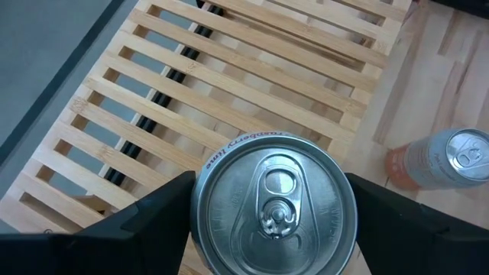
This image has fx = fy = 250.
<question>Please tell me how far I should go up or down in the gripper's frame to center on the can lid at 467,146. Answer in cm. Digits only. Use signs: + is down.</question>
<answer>3.6</answer>
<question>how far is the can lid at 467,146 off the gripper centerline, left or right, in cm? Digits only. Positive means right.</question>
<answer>21.5</answer>
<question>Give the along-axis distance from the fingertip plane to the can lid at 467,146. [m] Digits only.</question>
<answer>0.137</answer>
